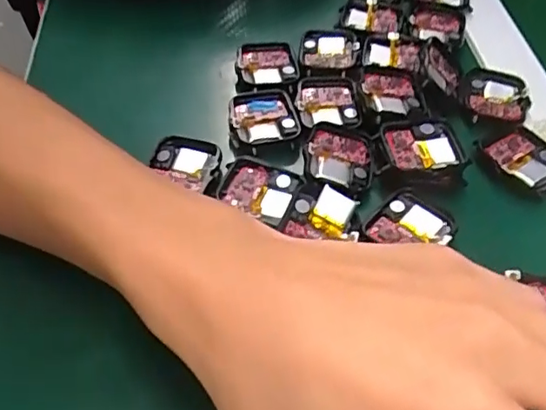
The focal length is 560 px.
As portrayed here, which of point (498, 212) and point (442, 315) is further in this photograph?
point (498, 212)

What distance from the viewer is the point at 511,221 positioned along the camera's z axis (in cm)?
28.4

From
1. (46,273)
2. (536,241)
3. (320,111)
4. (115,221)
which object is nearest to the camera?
(115,221)

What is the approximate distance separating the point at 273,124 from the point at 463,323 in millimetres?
187

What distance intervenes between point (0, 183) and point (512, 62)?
31.9cm

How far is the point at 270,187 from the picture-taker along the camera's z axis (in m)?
0.290

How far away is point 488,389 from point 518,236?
154mm

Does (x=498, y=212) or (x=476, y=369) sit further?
(x=498, y=212)

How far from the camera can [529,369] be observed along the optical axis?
149 mm

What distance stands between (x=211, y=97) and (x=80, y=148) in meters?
0.436

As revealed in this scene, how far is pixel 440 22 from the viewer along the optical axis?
0.386 m

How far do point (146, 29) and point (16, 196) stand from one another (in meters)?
0.257

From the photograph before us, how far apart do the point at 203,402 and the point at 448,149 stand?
0.183 metres

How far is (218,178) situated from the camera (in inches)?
11.68

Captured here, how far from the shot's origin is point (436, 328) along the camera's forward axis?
158mm

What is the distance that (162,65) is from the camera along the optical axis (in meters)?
0.585

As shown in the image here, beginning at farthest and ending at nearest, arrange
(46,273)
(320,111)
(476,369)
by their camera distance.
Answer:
(320,111) → (46,273) → (476,369)

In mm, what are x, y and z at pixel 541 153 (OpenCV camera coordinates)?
(148, -29, 309)

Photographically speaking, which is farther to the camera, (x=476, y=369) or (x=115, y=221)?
(x=115, y=221)

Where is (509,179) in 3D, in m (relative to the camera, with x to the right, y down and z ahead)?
(0.126, -0.014, 0.298)

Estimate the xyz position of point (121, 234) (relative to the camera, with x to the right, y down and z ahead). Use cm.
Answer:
(-5.4, 1.0, 19.8)

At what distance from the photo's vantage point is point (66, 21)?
489mm

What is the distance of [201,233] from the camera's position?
195 millimetres
